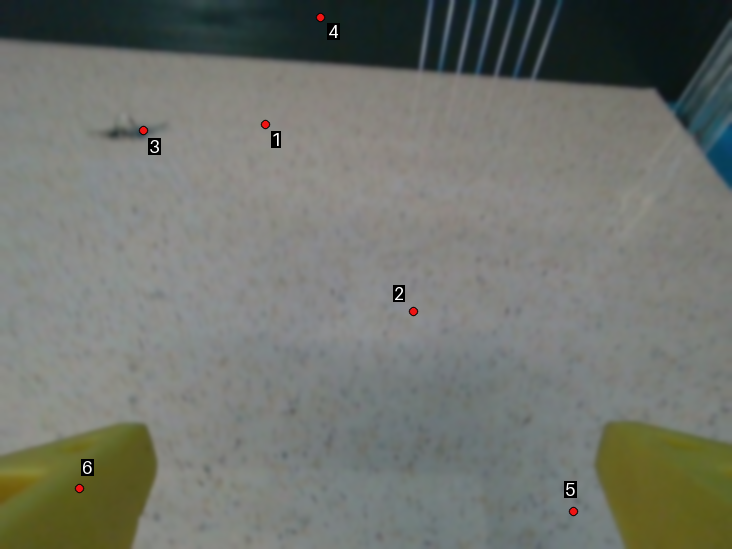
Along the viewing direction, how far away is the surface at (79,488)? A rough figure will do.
73mm

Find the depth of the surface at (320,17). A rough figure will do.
400mm

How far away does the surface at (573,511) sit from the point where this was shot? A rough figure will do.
190mm

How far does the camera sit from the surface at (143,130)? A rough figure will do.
342mm

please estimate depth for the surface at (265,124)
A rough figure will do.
358mm

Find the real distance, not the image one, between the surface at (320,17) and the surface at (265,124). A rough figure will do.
125mm

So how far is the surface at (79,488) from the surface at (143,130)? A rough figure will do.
332mm

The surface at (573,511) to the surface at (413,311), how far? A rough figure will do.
119mm

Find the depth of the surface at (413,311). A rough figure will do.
251mm

